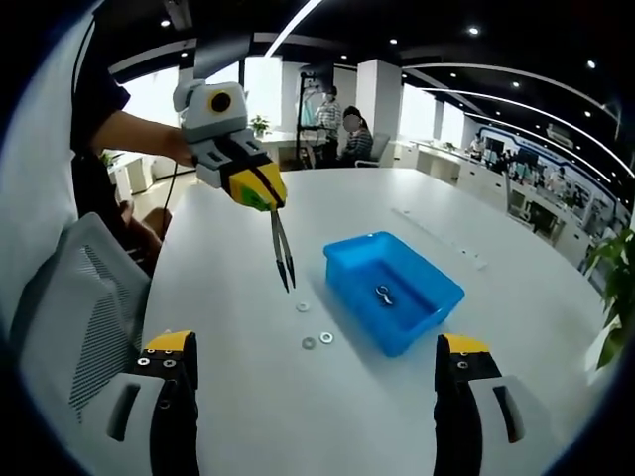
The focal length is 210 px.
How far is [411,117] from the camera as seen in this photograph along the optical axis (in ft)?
13.529

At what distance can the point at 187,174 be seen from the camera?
361.7 cm

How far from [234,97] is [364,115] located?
440.7 centimetres

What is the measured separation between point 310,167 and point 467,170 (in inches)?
76.51

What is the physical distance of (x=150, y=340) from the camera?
0.176 metres

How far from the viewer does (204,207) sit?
1.651 feet

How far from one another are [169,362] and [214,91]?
23.1cm

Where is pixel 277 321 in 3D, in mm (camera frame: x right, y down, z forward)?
(-49, 94, 234)

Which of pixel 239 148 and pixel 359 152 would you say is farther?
pixel 359 152

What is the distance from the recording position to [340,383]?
0.562ft

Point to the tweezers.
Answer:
(281,247)

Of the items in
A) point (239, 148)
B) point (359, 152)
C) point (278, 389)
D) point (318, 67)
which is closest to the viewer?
point (278, 389)

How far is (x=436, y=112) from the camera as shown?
4.288 meters

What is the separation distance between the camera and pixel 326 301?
0.265 meters

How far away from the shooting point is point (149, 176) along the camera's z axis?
3026 millimetres

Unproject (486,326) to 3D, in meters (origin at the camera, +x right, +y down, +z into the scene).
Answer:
(0.245, 0.123, 0.214)

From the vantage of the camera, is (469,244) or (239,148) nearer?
(239,148)

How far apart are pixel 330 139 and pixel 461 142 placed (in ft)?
17.154
